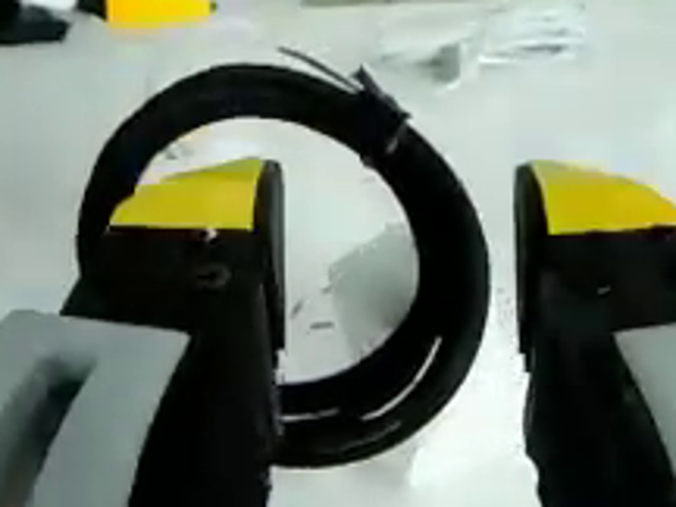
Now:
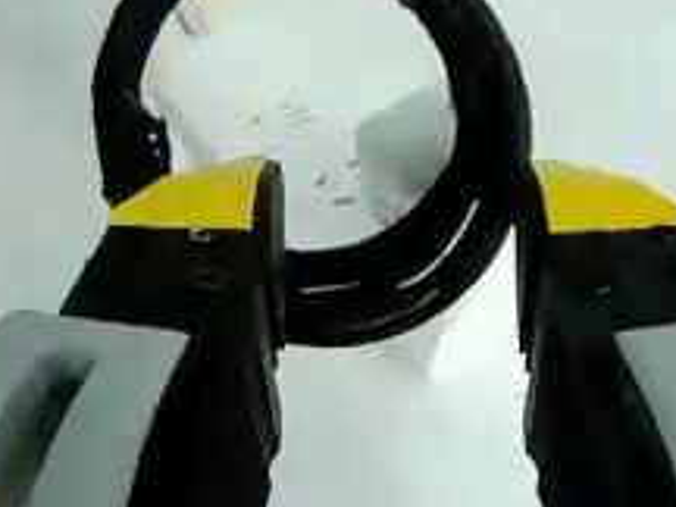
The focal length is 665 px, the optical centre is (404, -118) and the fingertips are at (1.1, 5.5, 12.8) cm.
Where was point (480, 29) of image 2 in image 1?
[440, 181]
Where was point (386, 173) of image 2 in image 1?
[360, 306]
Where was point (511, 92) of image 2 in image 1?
[470, 236]
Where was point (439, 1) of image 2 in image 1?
[400, 160]
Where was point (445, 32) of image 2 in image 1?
[407, 187]
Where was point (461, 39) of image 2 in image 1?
[422, 190]
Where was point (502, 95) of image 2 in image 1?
[462, 239]
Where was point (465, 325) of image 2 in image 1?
[438, 445]
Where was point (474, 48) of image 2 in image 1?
[434, 198]
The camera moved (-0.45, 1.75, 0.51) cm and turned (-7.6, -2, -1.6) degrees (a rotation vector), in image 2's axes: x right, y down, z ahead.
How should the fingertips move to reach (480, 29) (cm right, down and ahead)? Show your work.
Same point in image 1: (440, 181)
Lens distortion: too large to triangulate
Estimated depth ≈ 13.6 cm
Right of the camera = (x - centre x) * depth / focal length = (480 - 404) * 13.6 / 665 = 1.6 cm
Down from the camera = (y - centre y) * depth / focal length = (29 - (-118)) * 13.6 / 665 = 3.0 cm
From the fingertips = (right, down, depth) - fingertips = (1.6, 3.0, 13.6) - (1.1, 5.5, 12.8) = (0.5, -2.5, 0.8) cm
Would closing now pinch that exact spot? no
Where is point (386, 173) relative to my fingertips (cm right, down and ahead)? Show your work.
Same point in image 1: (360, 306)
Lens distortion: too large to triangulate
Estimated depth ≈ 15.7 cm
Right of the camera ≈ -0.5 cm
Down from the camera ≈ 7.4 cm
From the fingertips = (right, down, depth) - fingertips = (-0.5, 7.4, 15.7) - (1.1, 5.5, 12.8) = (-1.6, 1.9, 2.9) cm
Would closing now pinch that exact spot? no
